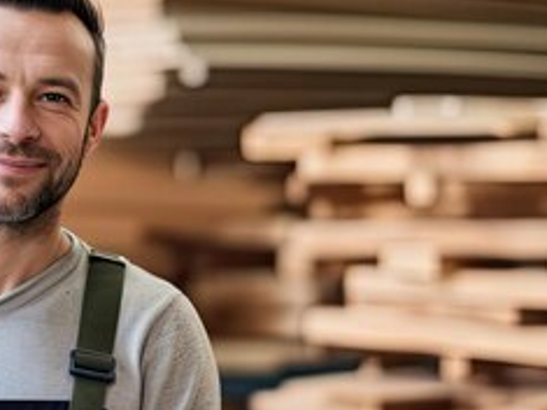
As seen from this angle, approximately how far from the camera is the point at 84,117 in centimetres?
253

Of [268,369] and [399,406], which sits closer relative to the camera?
[399,406]

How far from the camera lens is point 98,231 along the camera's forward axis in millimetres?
6659

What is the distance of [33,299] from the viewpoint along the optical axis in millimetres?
2508

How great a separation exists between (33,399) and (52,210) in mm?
232

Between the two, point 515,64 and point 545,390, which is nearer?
point 545,390

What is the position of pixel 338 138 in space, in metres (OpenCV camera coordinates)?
(0.18, -0.18, 5.53)

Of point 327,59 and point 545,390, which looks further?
point 327,59

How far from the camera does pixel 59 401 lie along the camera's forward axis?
246 centimetres

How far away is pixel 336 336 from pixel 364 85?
1241 mm

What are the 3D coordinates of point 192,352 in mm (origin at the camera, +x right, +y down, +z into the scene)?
(-101, 182, 2535)

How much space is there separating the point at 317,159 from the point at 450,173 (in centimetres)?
52

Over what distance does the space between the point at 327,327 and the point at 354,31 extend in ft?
3.88

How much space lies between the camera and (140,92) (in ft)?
20.0

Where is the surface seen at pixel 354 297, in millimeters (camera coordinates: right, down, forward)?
(219, 247, 5518)

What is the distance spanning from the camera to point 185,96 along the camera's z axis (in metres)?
6.22

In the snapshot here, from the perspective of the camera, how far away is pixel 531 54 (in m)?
6.70

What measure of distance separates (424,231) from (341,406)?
524 millimetres

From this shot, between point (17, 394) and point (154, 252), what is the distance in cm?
440

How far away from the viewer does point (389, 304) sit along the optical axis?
5.45 m

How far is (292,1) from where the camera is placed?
6221mm
